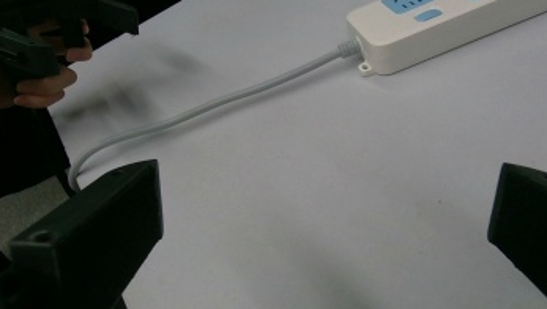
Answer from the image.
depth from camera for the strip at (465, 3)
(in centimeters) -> 24.3 centimeters
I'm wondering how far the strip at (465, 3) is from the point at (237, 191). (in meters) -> 0.216 meters
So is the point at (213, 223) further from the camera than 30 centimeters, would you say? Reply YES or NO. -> NO
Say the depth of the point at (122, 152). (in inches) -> 12.5 inches
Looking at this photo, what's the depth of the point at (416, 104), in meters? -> 0.232 meters
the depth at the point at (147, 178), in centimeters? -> 8.7 centimeters
